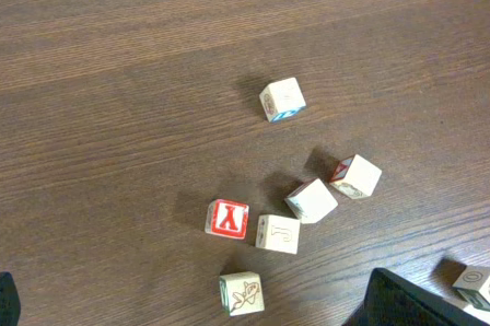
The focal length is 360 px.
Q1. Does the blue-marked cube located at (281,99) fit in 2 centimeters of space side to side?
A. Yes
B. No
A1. B. No

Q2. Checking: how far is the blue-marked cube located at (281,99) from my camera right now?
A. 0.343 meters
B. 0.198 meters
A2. A. 0.343 meters

